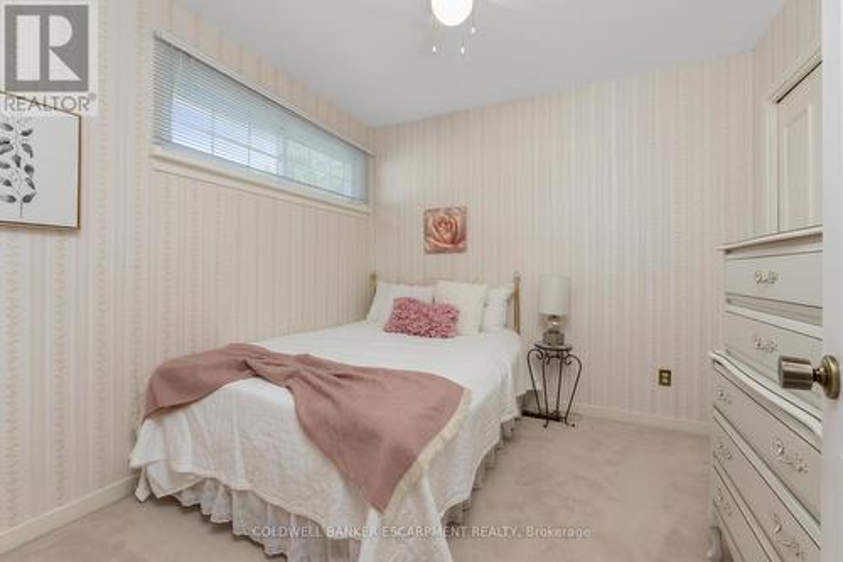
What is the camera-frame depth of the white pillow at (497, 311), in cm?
294.7
